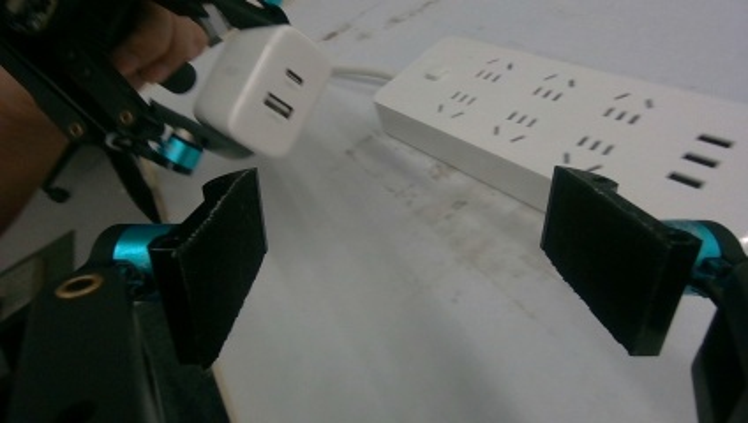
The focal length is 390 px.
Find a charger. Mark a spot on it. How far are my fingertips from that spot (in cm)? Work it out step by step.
Where the fingertips would meet: at (403, 233), depth ≈ 11.2 cm
Charger: at (269, 76), depth ≈ 14.7 cm
Forward = object depth − fingertip depth = 14.7 − 11.2 = 3.5 cm
Right of the fingertips ≈ -4.9 cm
Down from the fingertips ≈ -5.8 cm
Distance = √(forward² + right² + down²) = √(3.5² + (-4.9)² + (-5.8)²) = 8.4 cm
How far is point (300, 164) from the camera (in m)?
0.30
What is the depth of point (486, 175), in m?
0.23
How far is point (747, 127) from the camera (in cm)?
17.4
